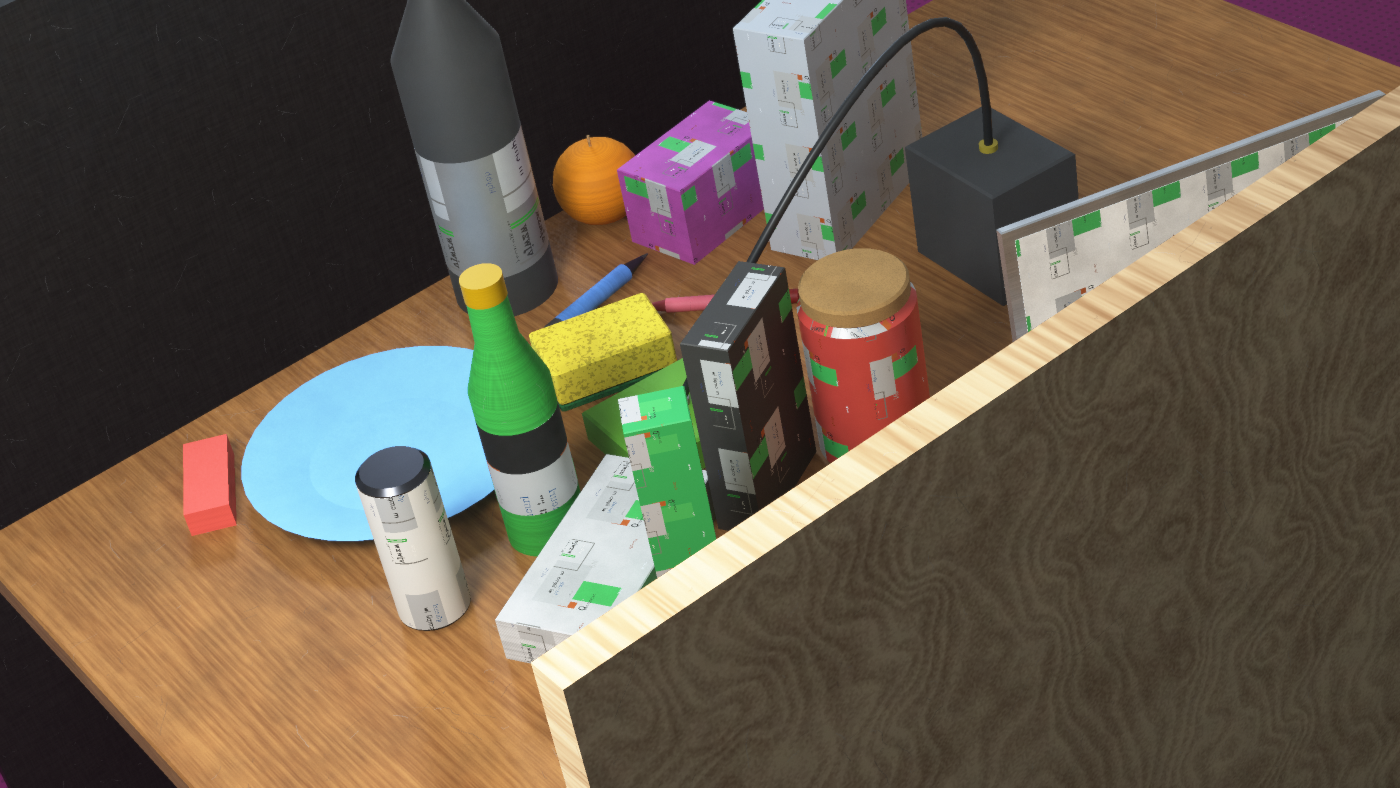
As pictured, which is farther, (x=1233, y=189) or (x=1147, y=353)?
(x=1233, y=189)

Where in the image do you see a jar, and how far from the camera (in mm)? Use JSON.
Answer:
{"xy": [860, 345], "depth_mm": 1651}

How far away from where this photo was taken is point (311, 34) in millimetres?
2209

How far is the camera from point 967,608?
0.969 m

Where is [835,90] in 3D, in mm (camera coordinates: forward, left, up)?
(1877, -108, 241)

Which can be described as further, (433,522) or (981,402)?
(433,522)

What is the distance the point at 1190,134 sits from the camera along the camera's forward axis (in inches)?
79.30

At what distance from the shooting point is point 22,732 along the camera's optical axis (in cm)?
232.9

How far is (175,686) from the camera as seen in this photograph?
1.675 m

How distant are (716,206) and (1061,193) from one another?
300 millimetres

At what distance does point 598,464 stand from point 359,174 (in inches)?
24.98

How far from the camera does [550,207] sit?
8.138ft

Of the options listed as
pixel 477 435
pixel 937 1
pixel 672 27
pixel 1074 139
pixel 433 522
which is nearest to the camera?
pixel 433 522

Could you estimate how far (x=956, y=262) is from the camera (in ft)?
6.216

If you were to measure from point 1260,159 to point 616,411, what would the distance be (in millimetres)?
508

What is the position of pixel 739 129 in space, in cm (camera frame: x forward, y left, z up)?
(199.4, -3.3, 22.3)

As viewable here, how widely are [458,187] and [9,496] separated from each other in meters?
0.614

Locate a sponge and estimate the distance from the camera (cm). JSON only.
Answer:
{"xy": [604, 350], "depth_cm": 184.1}

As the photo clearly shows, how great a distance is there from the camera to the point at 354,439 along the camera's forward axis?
1.861 meters
